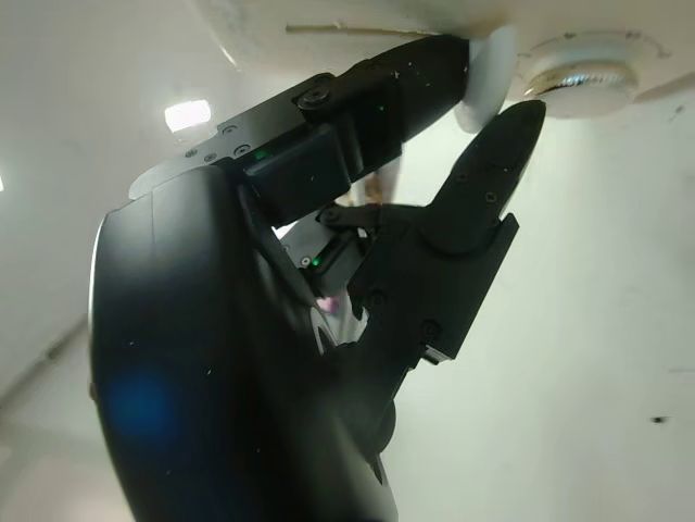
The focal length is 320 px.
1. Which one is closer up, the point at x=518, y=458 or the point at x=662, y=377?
the point at x=662, y=377
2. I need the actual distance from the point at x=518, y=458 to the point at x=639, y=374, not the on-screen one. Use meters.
0.080 m
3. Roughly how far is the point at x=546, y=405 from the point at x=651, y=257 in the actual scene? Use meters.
0.074 m
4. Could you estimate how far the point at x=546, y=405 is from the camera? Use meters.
0.134 m
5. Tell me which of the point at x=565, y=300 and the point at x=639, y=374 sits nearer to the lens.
the point at x=639, y=374
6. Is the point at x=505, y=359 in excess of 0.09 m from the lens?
yes
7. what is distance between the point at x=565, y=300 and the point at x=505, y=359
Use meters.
0.051 m
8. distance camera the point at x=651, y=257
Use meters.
0.095 m
